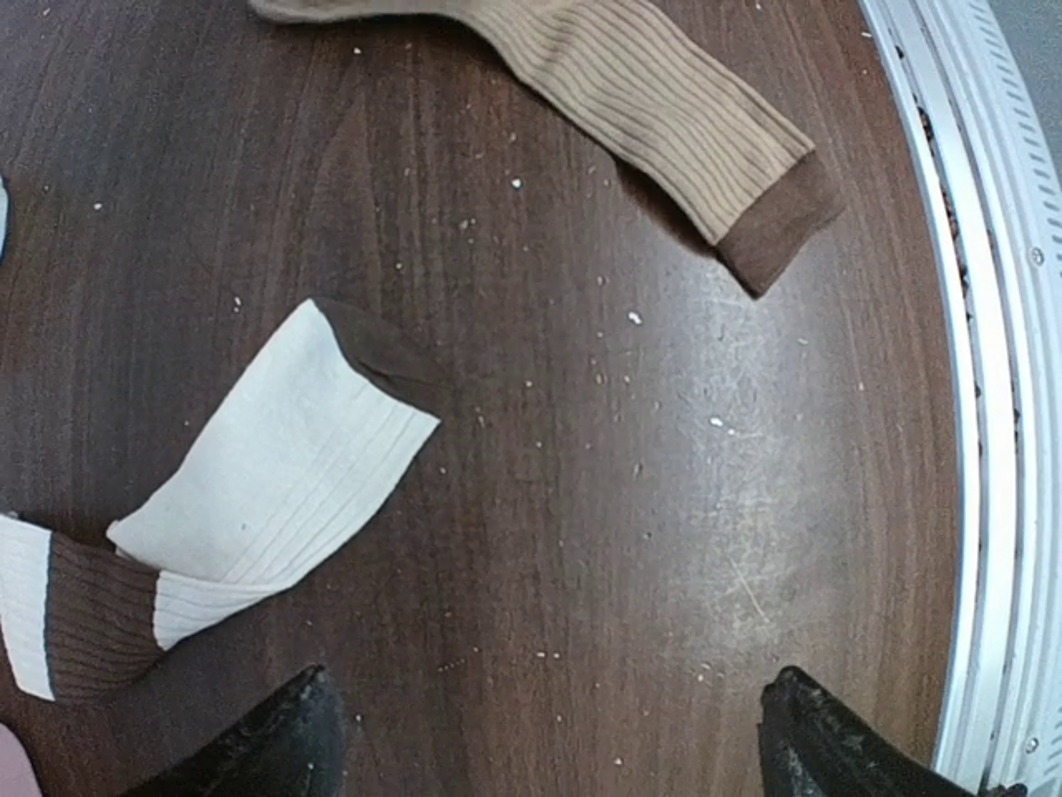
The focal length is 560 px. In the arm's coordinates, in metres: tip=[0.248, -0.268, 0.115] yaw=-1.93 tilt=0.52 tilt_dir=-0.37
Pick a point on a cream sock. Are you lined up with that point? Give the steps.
Cream sock: pixel (274, 482)
Where the gripper would land: (547, 587)
Offset right in the image ≈ -0.104 m
Offset up in the image ≈ 0.038 m
Image right, in the arm's axes = (cos(yaw), sin(yaw)) = (cos(-1.93), sin(-1.93)) = (-0.352, -0.936)
Image up, in the arm's axes = (-sin(yaw), cos(yaw)) = (0.936, -0.352)
Move = offset right * image right + offset up * image up = -0.104 * (-0.352, -0.936) + 0.038 * (0.936, -0.352) = (0.072, 0.084) m
New position = tip + move = (0.248, -0.268) + (0.072, 0.084) = (0.320, -0.184) m
Length of the move = sqrt(0.072^2 + 0.084^2) = 0.111 m
Lined up (within 0.02 m)? 0.111 >= 0.02, so no
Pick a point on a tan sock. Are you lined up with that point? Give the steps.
Tan sock: pixel (647, 85)
Where the gripper would land: (547, 587)
Offset right in the image ≈ 0.044 m
Offset up in the image ≈ 0.213 m
Image right, in the arm's axes = (cos(yaw), sin(yaw)) = (cos(-1.93), sin(-1.93)) = (-0.352, -0.936)
Image up, in the arm's axes = (-sin(yaw), cos(yaw)) = (0.936, -0.352)
Move = offset right * image right + offset up * image up = 0.044 * (-0.352, -0.936) + 0.213 * (0.936, -0.352) = (0.184, -0.116) m
New position = tip + move = (0.248, -0.268) + (0.184, -0.116) = (0.432, -0.384) m
Length of the move = sqrt(0.184^2 + (-0.116)^2) = 0.218 m
Lined up (within 0.02 m)? 0.218 >= 0.02, so no
